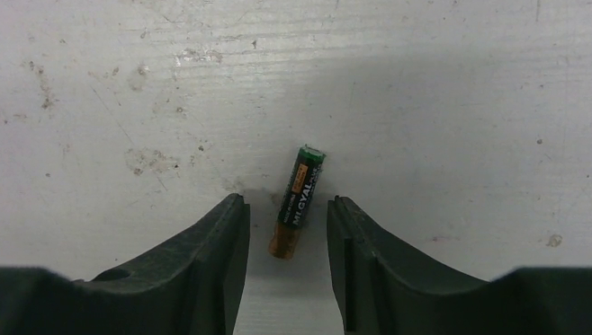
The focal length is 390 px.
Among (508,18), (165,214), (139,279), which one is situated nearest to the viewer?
(139,279)

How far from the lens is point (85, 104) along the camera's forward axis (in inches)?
5.96

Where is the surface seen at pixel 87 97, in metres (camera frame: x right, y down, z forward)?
(-0.081, -0.027, 0.151)

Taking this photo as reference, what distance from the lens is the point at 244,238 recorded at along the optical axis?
14.3 centimetres

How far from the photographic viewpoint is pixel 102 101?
151 mm

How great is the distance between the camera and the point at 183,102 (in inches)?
5.84

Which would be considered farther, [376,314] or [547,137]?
[547,137]

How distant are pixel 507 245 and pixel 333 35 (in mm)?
104

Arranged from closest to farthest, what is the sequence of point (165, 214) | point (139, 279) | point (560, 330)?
point (560, 330)
point (139, 279)
point (165, 214)

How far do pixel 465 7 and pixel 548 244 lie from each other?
0.310ft

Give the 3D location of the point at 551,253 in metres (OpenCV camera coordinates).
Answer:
(0.098, 0.033, 0.150)

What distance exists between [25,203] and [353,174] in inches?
5.36

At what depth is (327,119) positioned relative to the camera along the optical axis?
14.5 centimetres

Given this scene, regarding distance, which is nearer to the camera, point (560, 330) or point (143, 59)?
point (560, 330)

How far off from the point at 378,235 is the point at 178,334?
2.18 inches

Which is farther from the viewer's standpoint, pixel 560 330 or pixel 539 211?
pixel 539 211

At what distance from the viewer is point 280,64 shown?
5.61 inches

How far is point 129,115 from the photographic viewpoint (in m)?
0.151

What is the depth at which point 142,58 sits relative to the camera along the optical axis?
14.6 centimetres

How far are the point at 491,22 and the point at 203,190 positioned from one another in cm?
12.3

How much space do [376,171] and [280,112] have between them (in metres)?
0.043

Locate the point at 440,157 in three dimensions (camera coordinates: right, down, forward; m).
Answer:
(0.054, -0.004, 0.145)

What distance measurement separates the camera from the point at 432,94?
5.54 inches
